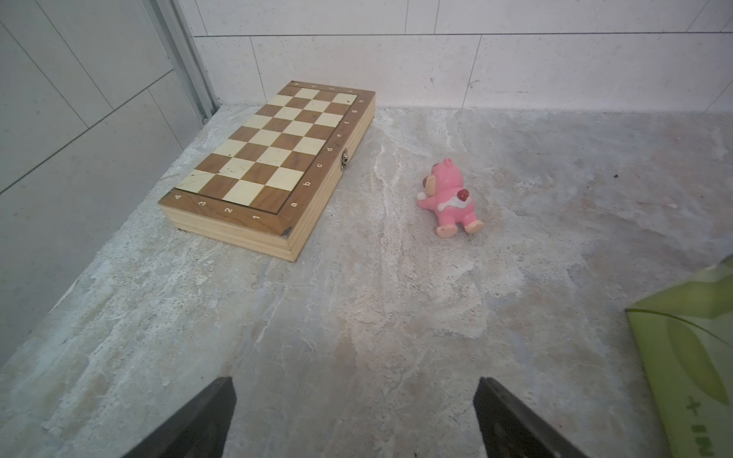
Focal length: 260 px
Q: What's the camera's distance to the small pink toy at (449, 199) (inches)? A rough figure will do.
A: The small pink toy at (449, 199) sits about 8 inches away.
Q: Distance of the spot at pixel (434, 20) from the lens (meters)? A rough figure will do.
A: Maybe 0.32 meters.
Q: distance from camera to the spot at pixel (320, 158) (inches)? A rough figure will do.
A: Around 10 inches.
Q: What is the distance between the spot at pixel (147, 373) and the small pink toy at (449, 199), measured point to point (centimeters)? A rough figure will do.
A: Just about 24 centimeters.
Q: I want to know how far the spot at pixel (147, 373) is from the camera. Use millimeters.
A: It's about 162 millimeters away.
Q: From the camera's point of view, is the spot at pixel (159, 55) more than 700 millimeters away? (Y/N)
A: N
